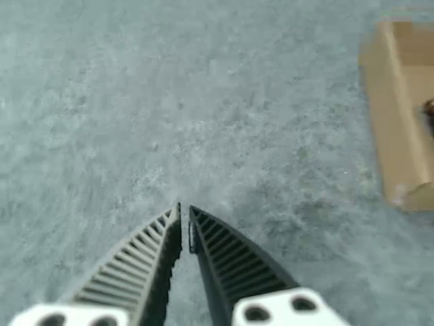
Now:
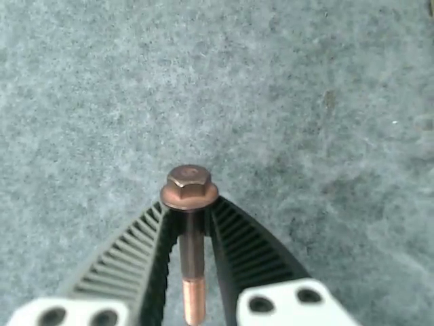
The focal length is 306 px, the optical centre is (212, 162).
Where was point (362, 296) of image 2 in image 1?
[334, 298]
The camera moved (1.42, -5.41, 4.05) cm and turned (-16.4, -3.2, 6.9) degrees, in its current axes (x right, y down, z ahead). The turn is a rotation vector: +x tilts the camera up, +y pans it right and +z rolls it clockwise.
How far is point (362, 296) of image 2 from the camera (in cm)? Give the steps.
Same point in image 1: (334, 298)
Lens distortion: small
Without the rotation = (334, 298) rotated by (16.4, 3.2, -6.9) degrees = (354, 189)
Shift in y = 189 - 296 = -107 px
Pixels from centre = 189 - 162 = 27 px
Depth = (focal length * move down - pixels from centre * move ahead) / shift = (306 * (-5.41) - 27 * 4.05) / (-107) = (-1655.46 - 109.35) / (-107) = -1764.81 / (-107) = 16.5 cm
